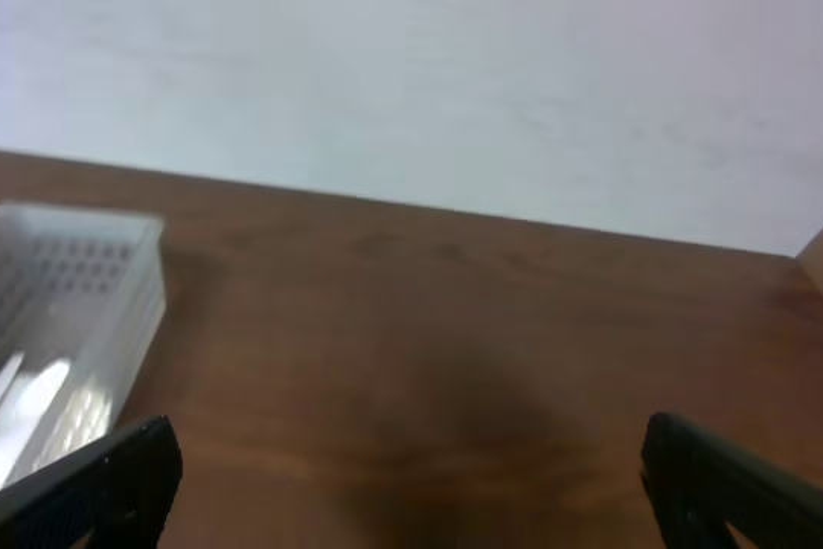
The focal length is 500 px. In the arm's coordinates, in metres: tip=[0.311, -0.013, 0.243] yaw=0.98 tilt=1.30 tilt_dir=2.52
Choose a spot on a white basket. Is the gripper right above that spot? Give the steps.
White basket: at (44, 288)
Where the gripper would land: below the image
Gap right in the image ≈ -0.279 m
Gap up in the image ≈ 0.252 m
Image right, in the arm's axes = (cos(yaw), sin(yaw)) = (cos(0.98), sin(0.98)) = (0.557, 0.830)
Image up, in the arm's axes = (-sin(yaw), cos(yaw)) = (-0.830, 0.557)
Move = gap right · image right + gap up · image up = -0.279 · (0.557, 0.830) + 0.252 · (-0.830, 0.557) = (-0.365, -0.091) m
Target = tip + move = (0.311, -0.013) + (-0.365, -0.091) = (-0.054, -0.104) m
Length of the move = √((-0.365)² + (-0.091)²) = 0.376 m
Lined up (within 0.02 m)? 0.376 ≥ 0.02, so no
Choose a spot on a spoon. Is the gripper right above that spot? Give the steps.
Spoon: at (6, 375)
Where the gripper would land: below the image
Gap right in the image ≈ -0.270 m
Gap up in the image ≈ 0.176 m
Image right, in the arm's axes = (cos(yaw), sin(yaw)) = (cos(0.98), sin(0.98)) = (0.557, 0.830)
Image up, in the arm's axes = (-sin(yaw), cos(yaw)) = (-0.830, 0.557)
Move = gap right · image right + gap up · image up = -0.270 · (0.557, 0.830) + 0.176 · (-0.830, 0.557) = (-0.296, -0.126) m
Target = tip + move = (0.311, -0.013) + (-0.296, -0.126) = (0.015, -0.139) m
Length of the move = √((-0.296)² + (-0.126)²) = 0.322 m
Lined up (within 0.02 m)? 0.322 ≥ 0.02, so no
